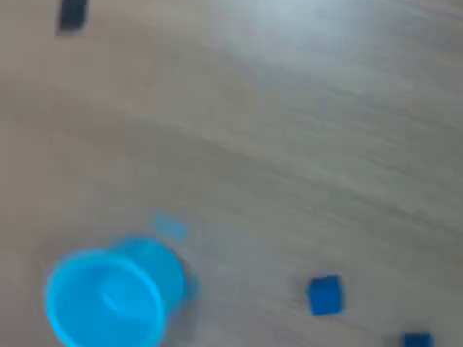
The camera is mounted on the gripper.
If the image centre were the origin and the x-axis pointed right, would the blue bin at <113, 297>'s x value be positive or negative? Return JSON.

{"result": "negative"}

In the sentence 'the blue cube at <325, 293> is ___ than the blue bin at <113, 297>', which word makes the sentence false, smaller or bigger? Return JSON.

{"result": "bigger"}

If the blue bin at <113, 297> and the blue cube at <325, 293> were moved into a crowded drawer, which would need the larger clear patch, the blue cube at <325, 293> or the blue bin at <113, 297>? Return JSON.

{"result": "the blue bin"}

